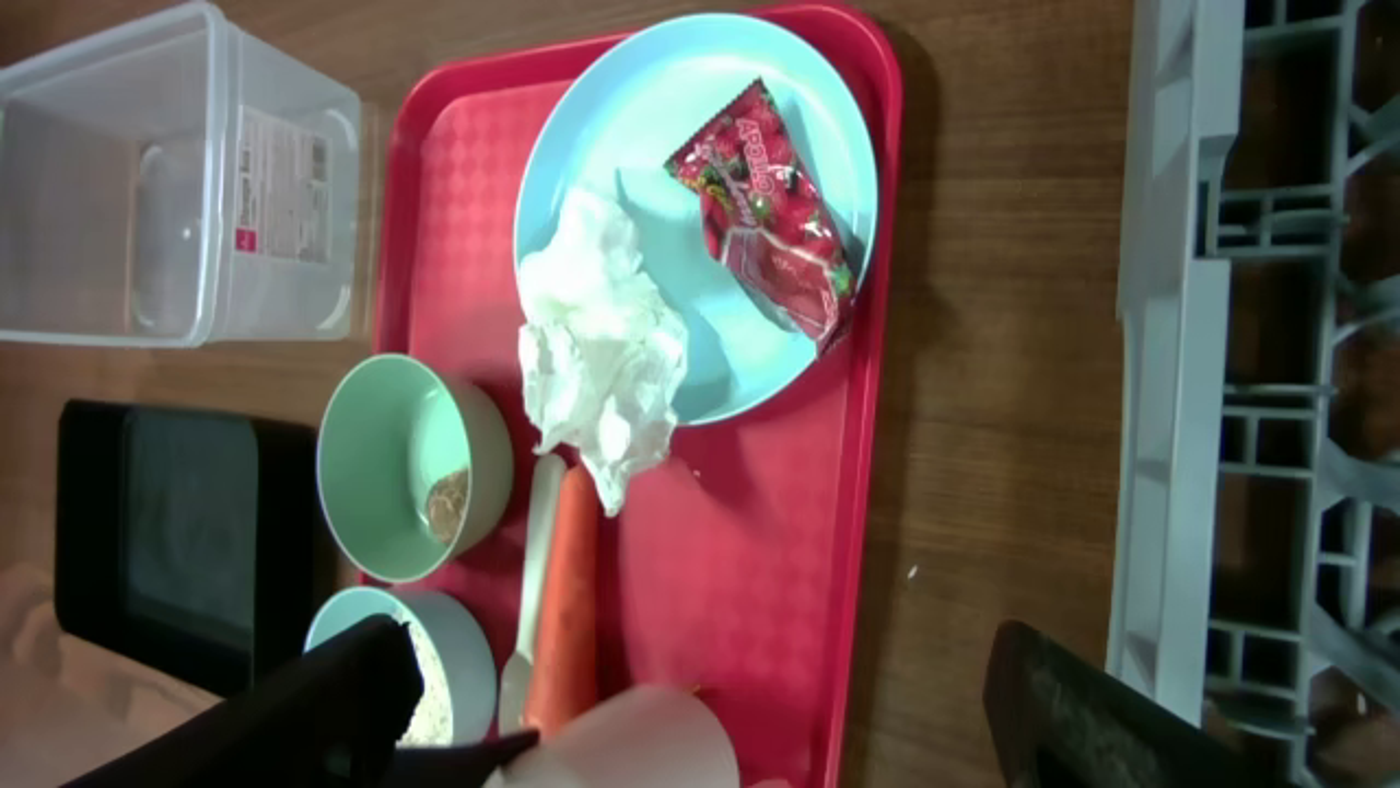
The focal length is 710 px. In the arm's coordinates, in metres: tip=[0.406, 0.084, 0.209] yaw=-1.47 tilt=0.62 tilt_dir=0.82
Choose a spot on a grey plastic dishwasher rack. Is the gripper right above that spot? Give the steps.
Grey plastic dishwasher rack: at (1184, 250)
Going straight down, the gripper lands at: (922, 490)
Offset right in the picture ≈ 0.075 m
Offset up in the picture ≈ 0.071 m
Picture right, in the arm's axes = (cos(yaw), sin(yaw)) = (cos(-1.47), sin(-1.47)) = (0.101, -0.995)
Picture up, in the arm's axes = (-sin(yaw), cos(yaw)) = (0.995, 0.101)
Move = offset right · picture right + offset up · picture up = 0.075 · (0.101, -0.995) + 0.071 · (0.995, 0.101) = (0.078, -0.067) m
New position = tip + move = (0.406, 0.084) + (0.078, -0.067) = (0.484, 0.017) m
Distance to move = √(0.078² + (-0.067)²) = 0.103 m
Lined up (within 0.02 m)? 0.103 ≥ 0.02, so no
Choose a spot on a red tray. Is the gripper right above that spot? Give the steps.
Red tray: at (731, 543)
Going straight down, the gripper lands at: (922, 490)
Offset right in the picture ≈ -0.085 m
Offset up in the picture ≈ -0.029 m
Picture right, in the arm's axes = (cos(yaw), sin(yaw)) = (cos(-1.47), sin(-1.47)) = (0.101, -0.995)
Picture up, in the arm's axes = (-sin(yaw), cos(yaw)) = (0.995, 0.101)
Move = offset right · picture right + offset up · picture up = -0.085 · (0.101, -0.995) + (-0.029) · (0.995, 0.101) = (-0.037, 0.082) m
New position = tip + move = (0.406, 0.084) + (-0.037, 0.082) = (0.369, 0.166) m
Distance to move = √((-0.037)² + 0.082²) = 0.090 m
Lined up (within 0.02 m)? 0.090 ≥ 0.02, so no
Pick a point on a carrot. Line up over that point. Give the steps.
Carrot: at (561, 699)
Going straight down, the gripper lands at: (922, 490)
Offset right in the picture ≈ -0.164 m
Offset up in the picture ≈ -0.106 m
Picture right, in the arm's axes = (cos(yaw), sin(yaw)) = (cos(-1.47), sin(-1.47)) = (0.101, -0.995)
Picture up, in the arm's axes = (-sin(yaw), cos(yaw)) = (0.995, 0.101)
Move = offset right · picture right + offset up · picture up = -0.164 · (0.101, -0.995) + (-0.106) · (0.995, 0.101) = (-0.122, 0.152) m
New position = tip + move = (0.406, 0.084) + (-0.122, 0.152) = (0.284, 0.236) m
Distance to move = √((-0.122)² + 0.152²) = 0.195 m
Lined up before the move (within 0.02 m)? 0.195 ≥ 0.02, so no
